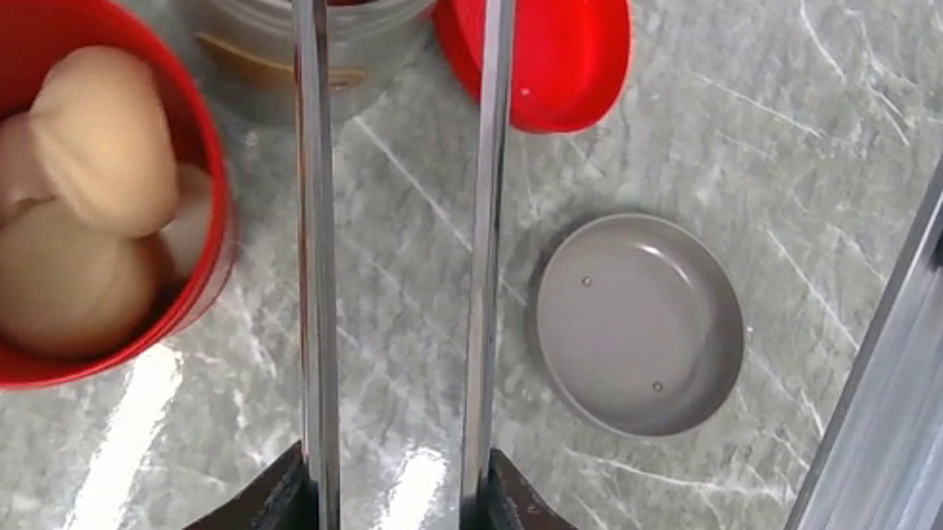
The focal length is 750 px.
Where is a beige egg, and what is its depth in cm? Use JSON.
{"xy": [96, 112], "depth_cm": 21.6}
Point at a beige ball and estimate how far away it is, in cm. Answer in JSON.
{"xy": [2, 179], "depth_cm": 27.3}
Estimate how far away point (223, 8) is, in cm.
20.0
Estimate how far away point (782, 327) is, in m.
0.416
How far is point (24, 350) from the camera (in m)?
0.255
